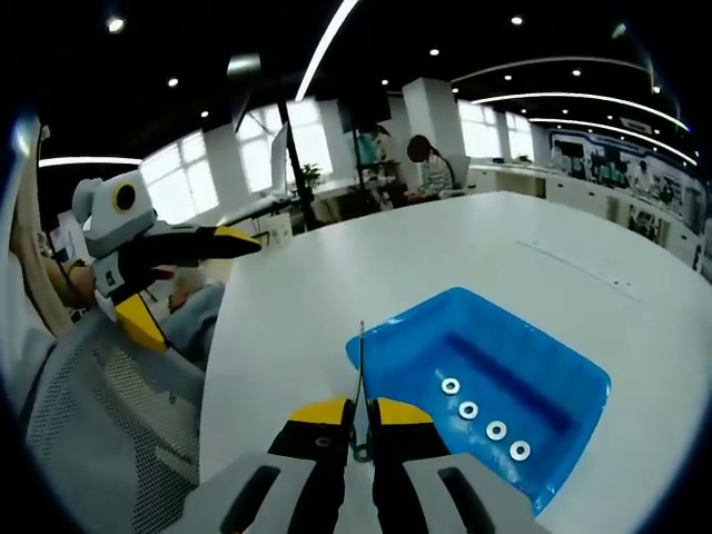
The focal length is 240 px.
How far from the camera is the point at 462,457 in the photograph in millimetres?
50

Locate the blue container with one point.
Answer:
(557, 379)

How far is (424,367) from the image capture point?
0.632ft

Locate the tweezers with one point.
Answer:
(359, 368)

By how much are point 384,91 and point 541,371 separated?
6.127 ft

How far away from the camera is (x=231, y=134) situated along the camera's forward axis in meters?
3.02

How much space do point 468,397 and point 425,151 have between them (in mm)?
2078

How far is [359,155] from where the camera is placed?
1.63 m

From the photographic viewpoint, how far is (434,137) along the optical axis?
3.04 meters

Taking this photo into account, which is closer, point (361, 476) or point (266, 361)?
point (361, 476)

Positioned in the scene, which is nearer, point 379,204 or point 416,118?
point 379,204

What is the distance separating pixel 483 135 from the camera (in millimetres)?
4108

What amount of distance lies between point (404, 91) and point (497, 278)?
4.40 meters

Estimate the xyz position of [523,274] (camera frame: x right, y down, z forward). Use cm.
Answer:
(25.0, -1.6, 29.4)

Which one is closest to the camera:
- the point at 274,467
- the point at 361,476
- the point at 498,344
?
the point at 274,467

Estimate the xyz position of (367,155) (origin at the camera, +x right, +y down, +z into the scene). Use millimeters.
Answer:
(66, -1013, 1633)

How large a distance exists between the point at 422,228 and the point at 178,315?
2.722ft

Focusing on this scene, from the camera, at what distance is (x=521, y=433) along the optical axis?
113mm

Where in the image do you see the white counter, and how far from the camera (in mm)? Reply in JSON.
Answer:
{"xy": [445, 255], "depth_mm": 391}

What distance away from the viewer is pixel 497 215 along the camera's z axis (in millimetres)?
563
